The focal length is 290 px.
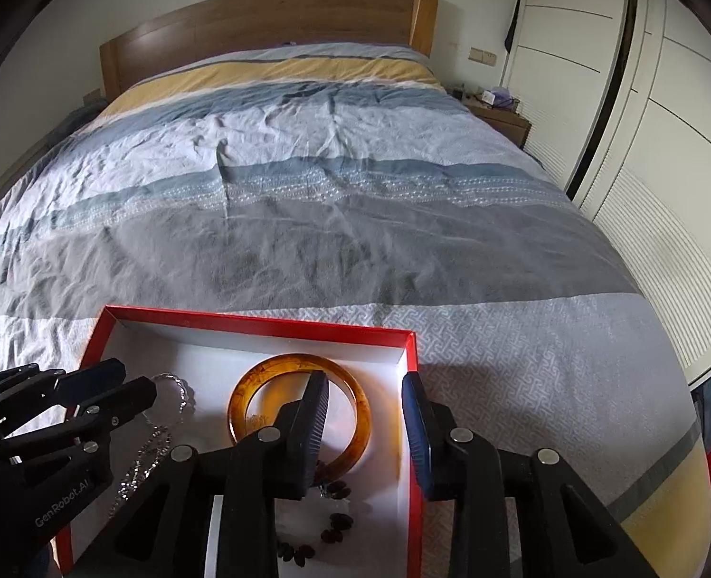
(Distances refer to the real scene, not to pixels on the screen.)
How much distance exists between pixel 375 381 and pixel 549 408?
120mm

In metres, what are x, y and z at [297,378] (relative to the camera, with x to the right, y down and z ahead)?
(-0.034, 0.052, 0.164)

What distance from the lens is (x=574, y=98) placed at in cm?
78.3

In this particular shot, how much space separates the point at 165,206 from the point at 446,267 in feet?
1.050

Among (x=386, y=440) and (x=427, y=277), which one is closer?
(x=386, y=440)

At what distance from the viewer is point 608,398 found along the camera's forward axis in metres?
0.152

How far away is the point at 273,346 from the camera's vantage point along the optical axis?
0.163 m

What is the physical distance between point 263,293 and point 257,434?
0.139 m

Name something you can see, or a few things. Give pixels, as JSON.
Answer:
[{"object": "amber bangle", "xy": [244, 390]}, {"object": "dark bead bracelet", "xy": [341, 522]}]

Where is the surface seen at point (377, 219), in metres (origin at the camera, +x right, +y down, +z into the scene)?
(0.020, -0.065, 0.269)

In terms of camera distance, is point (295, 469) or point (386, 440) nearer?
point (295, 469)

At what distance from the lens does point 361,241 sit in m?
0.243

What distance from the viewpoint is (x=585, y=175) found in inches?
34.27

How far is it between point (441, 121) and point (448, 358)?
54.9cm

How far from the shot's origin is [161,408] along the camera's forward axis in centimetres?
14.4

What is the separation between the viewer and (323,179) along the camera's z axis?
1.064ft

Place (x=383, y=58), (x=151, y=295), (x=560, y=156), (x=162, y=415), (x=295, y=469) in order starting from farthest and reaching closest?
(x=560, y=156)
(x=383, y=58)
(x=151, y=295)
(x=162, y=415)
(x=295, y=469)

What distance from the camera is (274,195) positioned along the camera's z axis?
0.297 m
